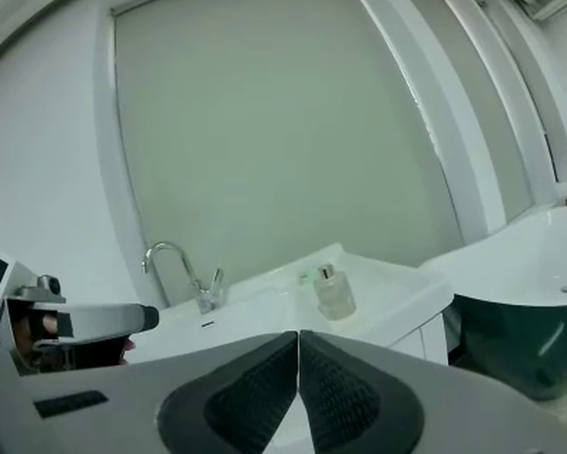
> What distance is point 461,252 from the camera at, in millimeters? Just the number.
802
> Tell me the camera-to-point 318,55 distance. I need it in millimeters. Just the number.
957
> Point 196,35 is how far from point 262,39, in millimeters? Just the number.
356
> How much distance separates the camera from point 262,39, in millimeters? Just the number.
924
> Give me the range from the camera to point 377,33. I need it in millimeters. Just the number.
1009
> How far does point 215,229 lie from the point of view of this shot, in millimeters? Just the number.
892
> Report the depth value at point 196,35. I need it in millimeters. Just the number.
888
